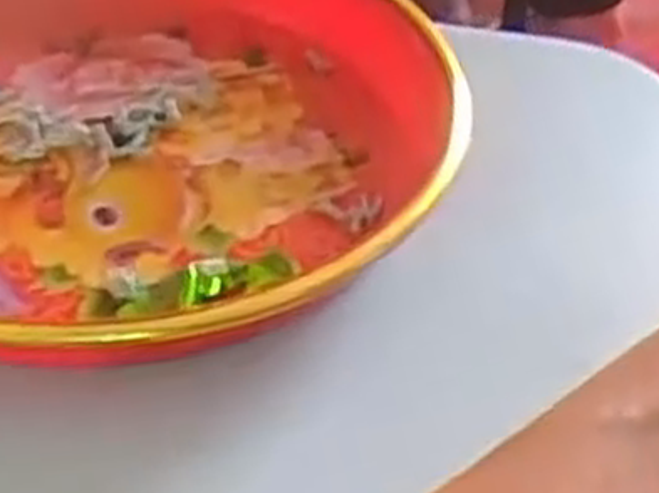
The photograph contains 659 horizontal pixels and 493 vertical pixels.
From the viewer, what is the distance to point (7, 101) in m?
0.441

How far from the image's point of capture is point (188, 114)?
0.439 m

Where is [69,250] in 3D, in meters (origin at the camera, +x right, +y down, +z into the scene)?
(-0.075, 0.001, 0.386)

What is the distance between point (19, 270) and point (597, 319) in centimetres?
18.3

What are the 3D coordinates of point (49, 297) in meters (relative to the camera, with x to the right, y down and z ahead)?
(-0.077, 0.014, 0.367)

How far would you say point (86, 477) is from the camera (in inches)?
13.09

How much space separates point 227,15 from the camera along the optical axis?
1.567 feet

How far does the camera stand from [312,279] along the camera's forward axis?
1.135 feet

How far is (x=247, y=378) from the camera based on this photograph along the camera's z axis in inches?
14.70

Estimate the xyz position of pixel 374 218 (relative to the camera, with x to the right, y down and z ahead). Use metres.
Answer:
(0.013, -0.008, 0.405)

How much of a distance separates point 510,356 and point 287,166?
9.2 centimetres

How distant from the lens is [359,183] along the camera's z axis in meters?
0.419

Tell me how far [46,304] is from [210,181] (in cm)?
7.5

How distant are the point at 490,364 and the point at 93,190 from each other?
135 mm

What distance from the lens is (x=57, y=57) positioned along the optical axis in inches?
18.36

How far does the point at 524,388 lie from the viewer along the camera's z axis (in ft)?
1.415
